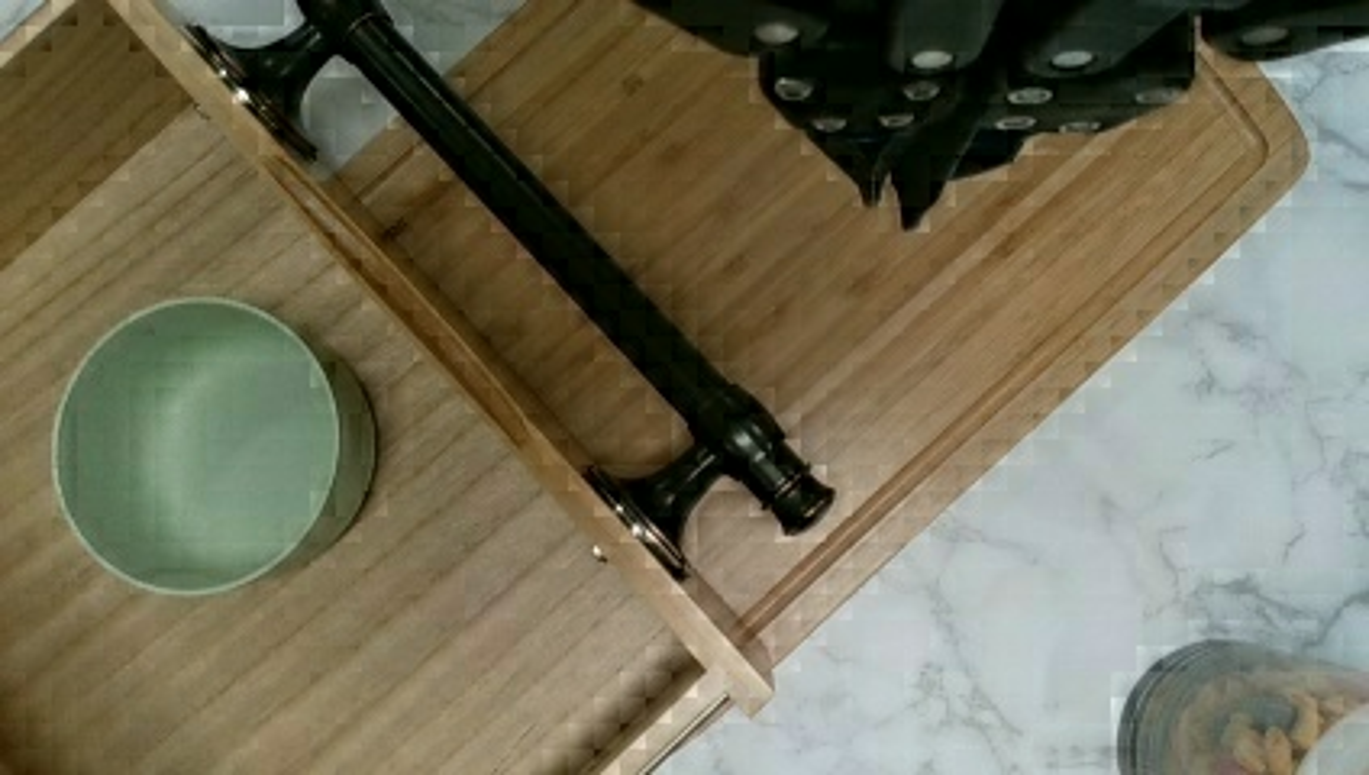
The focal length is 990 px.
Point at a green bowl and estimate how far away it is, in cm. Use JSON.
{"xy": [195, 444], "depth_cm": 42.0}
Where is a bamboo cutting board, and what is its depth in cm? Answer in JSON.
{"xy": [970, 324], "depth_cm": 43.6}
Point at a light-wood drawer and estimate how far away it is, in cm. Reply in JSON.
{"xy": [401, 615], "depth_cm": 41.6}
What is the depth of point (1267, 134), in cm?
43.7
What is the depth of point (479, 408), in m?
0.34
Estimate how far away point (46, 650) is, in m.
0.42
